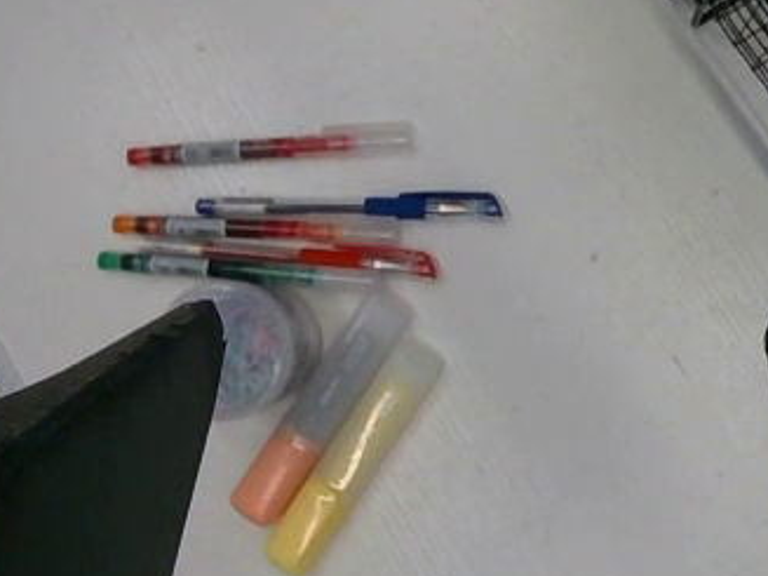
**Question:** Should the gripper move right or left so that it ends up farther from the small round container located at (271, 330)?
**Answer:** right

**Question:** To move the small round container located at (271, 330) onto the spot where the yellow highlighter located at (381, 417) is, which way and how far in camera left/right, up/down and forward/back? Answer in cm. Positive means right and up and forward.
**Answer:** (4.4, -4.4, 2.7)

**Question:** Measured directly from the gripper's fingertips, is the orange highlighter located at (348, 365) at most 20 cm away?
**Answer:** nope

